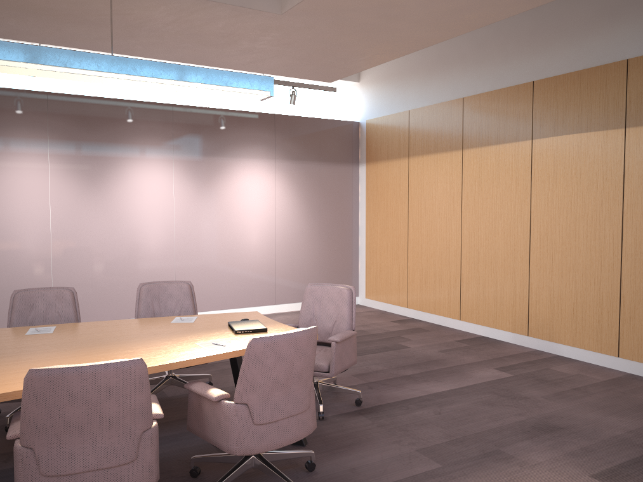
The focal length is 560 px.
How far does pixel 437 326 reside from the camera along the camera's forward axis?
767 centimetres

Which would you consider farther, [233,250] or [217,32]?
[233,250]

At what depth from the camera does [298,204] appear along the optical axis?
8794 millimetres

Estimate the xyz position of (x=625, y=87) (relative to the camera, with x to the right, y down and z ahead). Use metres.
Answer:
(2.94, -1.48, 5.45)

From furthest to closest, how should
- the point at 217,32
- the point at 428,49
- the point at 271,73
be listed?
the point at 428,49, the point at 271,73, the point at 217,32

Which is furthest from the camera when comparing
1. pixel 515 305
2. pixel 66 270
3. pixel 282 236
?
pixel 282 236

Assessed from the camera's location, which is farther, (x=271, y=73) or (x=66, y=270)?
(x=66, y=270)

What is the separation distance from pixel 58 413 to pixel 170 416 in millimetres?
2101

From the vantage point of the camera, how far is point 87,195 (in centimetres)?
722

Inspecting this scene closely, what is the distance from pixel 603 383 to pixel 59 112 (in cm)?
679

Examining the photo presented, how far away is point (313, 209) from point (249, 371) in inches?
243

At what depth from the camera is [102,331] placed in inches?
154

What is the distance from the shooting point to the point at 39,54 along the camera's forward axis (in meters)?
3.23

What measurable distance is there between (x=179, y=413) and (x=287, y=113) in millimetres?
5727

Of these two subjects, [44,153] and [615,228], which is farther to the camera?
[44,153]

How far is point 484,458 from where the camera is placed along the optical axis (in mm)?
3621

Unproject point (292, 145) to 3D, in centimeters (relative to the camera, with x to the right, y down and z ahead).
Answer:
(-44, -147, 870)

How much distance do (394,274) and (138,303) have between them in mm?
4604

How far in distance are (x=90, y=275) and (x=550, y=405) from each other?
18.5ft

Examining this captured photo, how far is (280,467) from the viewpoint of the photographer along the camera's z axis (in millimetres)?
3485

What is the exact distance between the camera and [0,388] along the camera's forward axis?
267 centimetres

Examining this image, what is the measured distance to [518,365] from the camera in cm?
577

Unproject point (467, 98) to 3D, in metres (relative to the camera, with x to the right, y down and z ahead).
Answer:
(1.87, -1.82, 7.22)
